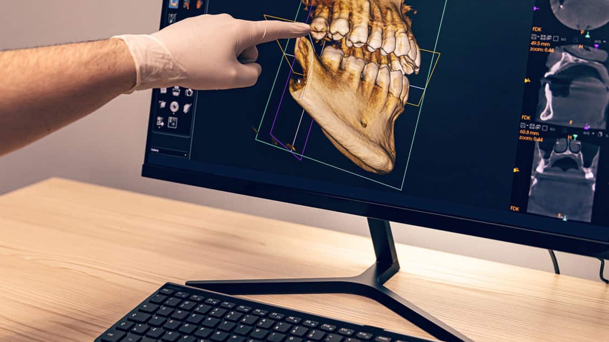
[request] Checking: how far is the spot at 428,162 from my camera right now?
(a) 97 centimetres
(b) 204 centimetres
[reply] (a) 97 centimetres
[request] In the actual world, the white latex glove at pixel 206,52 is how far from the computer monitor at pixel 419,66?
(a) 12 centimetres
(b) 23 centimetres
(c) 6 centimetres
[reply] (b) 23 centimetres
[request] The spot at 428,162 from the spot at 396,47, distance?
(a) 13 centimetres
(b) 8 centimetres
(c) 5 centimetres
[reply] (a) 13 centimetres
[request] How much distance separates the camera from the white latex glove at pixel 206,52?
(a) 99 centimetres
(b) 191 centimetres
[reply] (a) 99 centimetres
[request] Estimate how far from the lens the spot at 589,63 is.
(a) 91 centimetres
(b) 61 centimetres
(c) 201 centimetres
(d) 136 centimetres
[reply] (a) 91 centimetres
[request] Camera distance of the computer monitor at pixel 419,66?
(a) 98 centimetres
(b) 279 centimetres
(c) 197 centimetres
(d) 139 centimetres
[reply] (a) 98 centimetres
